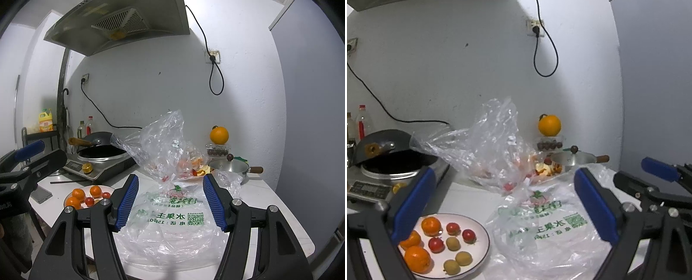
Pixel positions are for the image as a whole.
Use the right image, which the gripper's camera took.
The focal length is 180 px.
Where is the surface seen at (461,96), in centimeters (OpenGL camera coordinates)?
(-25.3, 19.0, -73.7)

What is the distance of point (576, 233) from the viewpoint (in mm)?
325

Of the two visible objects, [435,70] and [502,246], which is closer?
[502,246]

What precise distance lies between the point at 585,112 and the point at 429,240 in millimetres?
879

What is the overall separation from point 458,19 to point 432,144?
596mm

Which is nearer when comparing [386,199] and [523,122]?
[386,199]

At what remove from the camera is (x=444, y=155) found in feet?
1.708

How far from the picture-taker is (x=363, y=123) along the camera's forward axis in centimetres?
56.6

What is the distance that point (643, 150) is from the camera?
62.9cm

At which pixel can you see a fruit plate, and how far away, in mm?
(483,250), 258 mm

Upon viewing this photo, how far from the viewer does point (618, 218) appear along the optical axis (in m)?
0.070

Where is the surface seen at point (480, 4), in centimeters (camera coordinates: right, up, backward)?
(-17.9, 65.8, -66.9)

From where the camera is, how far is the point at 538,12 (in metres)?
0.729

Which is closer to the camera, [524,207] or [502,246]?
[502,246]

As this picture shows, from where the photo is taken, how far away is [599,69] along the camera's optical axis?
877 millimetres

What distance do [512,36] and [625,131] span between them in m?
0.685

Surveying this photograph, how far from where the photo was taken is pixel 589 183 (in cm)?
9.9

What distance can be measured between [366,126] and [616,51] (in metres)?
1.419
